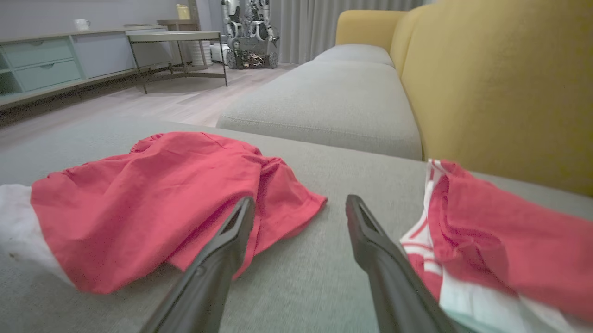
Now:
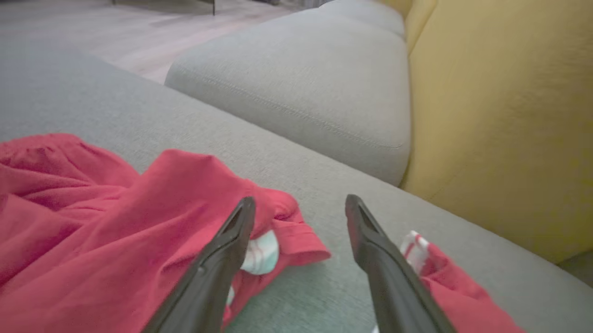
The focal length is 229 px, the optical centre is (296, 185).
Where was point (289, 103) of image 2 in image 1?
[314, 124]
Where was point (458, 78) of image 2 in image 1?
[443, 77]
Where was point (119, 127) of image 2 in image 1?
hidden
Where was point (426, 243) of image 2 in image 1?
[438, 161]
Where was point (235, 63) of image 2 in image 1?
[266, 106]
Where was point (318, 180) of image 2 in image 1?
[354, 157]
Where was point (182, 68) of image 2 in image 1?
[228, 118]
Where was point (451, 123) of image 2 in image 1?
[446, 109]
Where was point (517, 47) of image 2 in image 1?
[476, 41]
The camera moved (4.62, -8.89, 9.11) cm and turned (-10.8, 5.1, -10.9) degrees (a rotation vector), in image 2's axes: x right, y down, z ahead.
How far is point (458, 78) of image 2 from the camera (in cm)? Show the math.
Match in image 1: (443, 77)
Lens distortion: small
Without the rotation = (443, 77) rotated by (10.8, -5.1, 10.9) degrees = (451, 58)
Parallax in y = 58 - 78 = -20 px
Pixels from centre = 58 - 185 = -127 px
Depth = (focal length * move down - pixels from centre * move ahead) / parallax = (229 * (-8.89) - (-127) * 9.11) / (-20) = (-2035.81 - (-1156.97)) / (-20) = -878.84 / (-20) = 43.9 cm
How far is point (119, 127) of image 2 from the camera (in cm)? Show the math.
Match in image 1: hidden, so can't triangulate
Estimated depth ~ 23.7 cm
